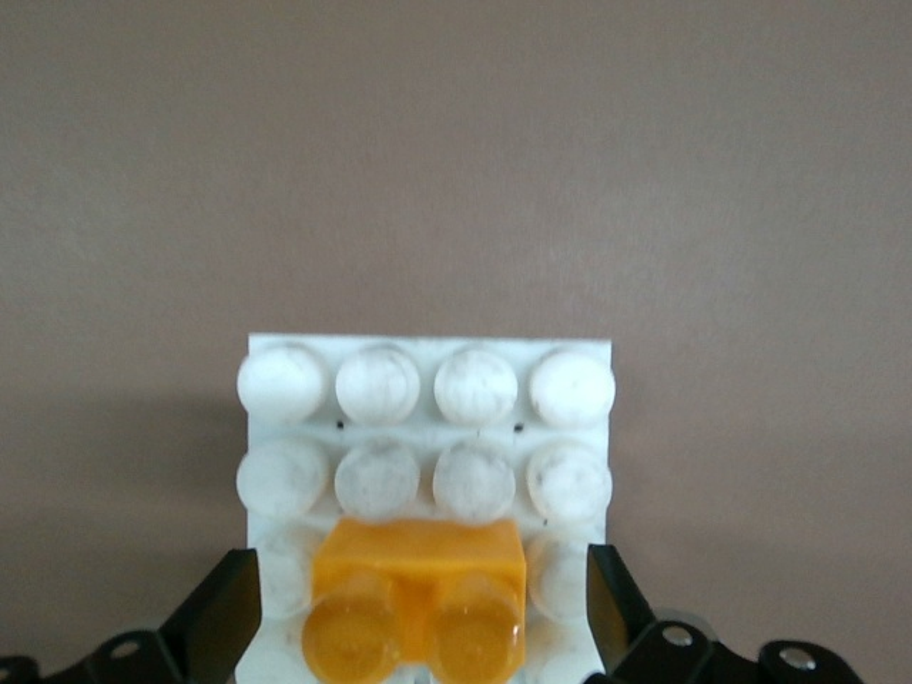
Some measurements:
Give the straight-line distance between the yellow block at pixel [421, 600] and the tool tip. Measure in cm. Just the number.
1.4

